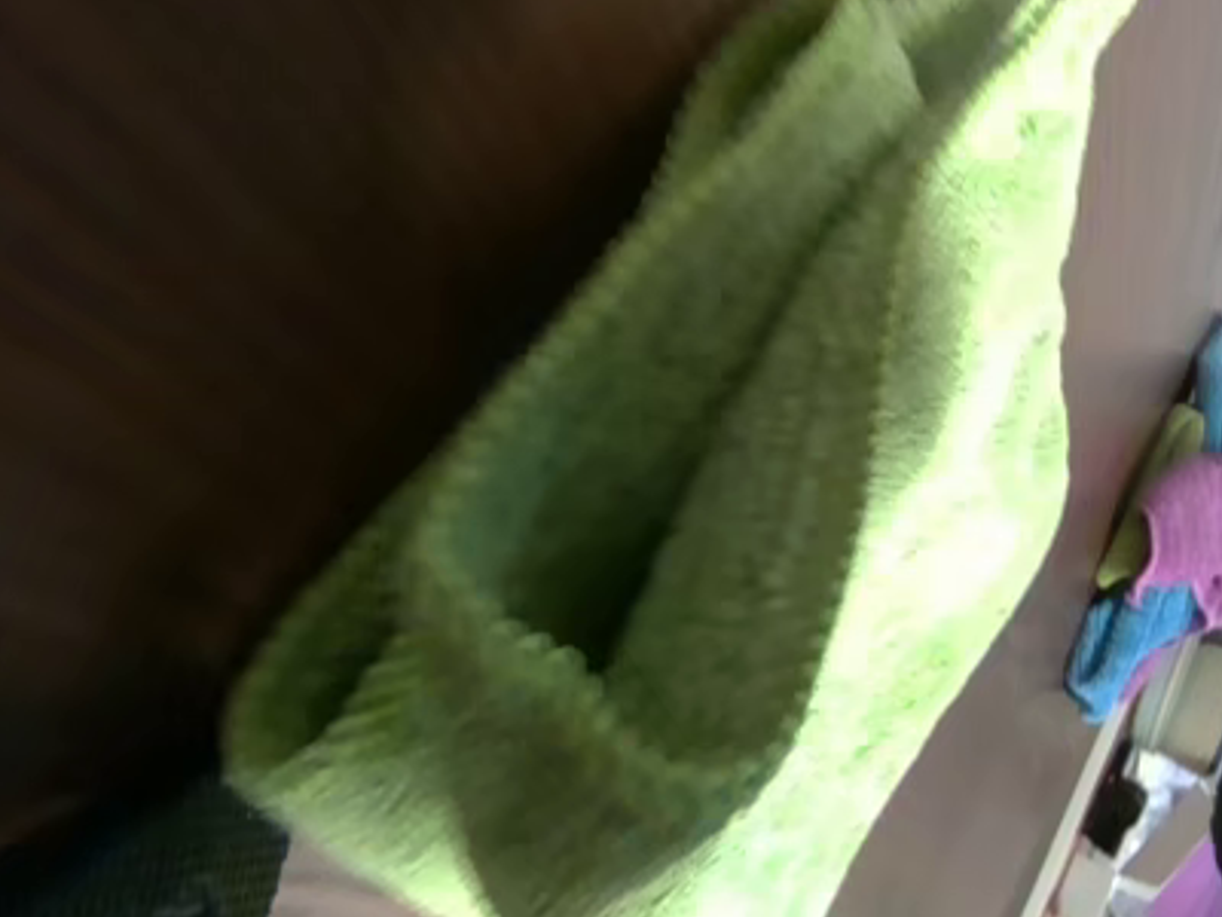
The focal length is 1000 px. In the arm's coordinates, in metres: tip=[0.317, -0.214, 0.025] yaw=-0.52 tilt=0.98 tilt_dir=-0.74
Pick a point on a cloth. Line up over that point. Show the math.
Cloth: at (786, 395)
Going straight down, the gripper lands at: (444, 600)
Gap right in the picture: about 0.021 m
Gap up in the picture: about 0.029 m
Picture right, in the arm's axes = (cos(yaw), sin(yaw)) = (cos(-0.52), sin(-0.52)) = (0.868, -0.497)
Picture up, in the arm's axes = (-sin(yaw), cos(yaw)) = (0.497, 0.868)
Move = gap right * picture right + gap up * picture up = 0.021 * (0.868, -0.497) + 0.029 * (0.497, 0.868) = (0.033, 0.015) m
New position = tip + move = (0.317, -0.214) + (0.033, 0.015) = (0.350, -0.199) m
Distance to move = sqrt(0.033^2 + 0.015^2) = 0.036 m
Lined up to begin with (within 0.02 m)? 0.036 >= 0.02, so no
